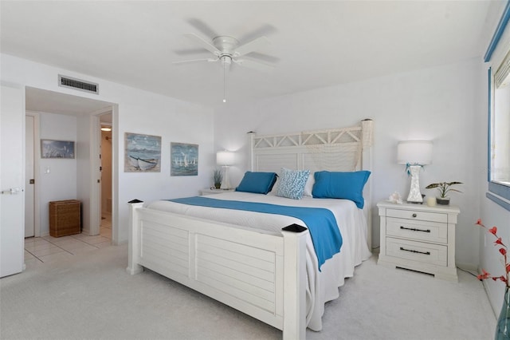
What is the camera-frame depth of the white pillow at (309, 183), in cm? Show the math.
Opposite edges: (311, 172), (307, 196)
Physical size across the line of sight ≈ 34.6 cm
Size in pixels = sqrt((311 - 307)^2 + (196 - 172)^2) = 24 px
Focal length ≈ 250 px
Distance = focal length * physical size / size in pixels = 250 * 34.6 / 24 = 360.4 cm
